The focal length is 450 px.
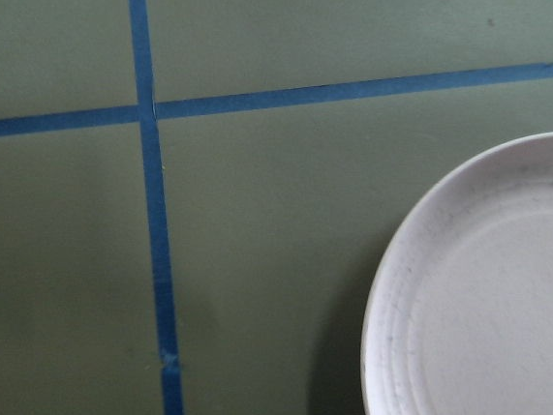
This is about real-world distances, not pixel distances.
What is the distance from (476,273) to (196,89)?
0.183 meters

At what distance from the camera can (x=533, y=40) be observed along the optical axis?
27.0cm

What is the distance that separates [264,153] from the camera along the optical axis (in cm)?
25.3

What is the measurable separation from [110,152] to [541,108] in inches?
9.81

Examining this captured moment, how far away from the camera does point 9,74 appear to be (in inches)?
9.79

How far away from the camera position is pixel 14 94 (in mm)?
248

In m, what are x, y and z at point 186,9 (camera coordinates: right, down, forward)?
(-0.052, -0.115, 0.259)

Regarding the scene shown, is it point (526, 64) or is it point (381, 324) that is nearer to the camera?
point (381, 324)

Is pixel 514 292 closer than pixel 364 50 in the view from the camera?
Yes

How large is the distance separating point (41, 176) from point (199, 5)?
0.132 meters

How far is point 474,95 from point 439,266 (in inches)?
4.09

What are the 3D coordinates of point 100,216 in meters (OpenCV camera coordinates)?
(-0.096, 0.005, 0.243)

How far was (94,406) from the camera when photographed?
9.12 inches

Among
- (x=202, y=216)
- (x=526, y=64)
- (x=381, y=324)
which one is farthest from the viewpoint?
(x=526, y=64)

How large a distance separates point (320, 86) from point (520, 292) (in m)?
0.156

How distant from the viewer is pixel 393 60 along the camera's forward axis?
26.4 cm

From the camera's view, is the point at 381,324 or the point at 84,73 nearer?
the point at 381,324

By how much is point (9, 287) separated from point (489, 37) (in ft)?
1.005

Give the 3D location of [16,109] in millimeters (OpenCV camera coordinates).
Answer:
(-144, -54, 247)

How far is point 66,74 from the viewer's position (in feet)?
0.822

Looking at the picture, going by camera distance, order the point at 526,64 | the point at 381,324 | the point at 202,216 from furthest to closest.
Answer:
the point at 526,64 > the point at 202,216 > the point at 381,324

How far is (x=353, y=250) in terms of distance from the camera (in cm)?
24.9

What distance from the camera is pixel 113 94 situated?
25.1 cm
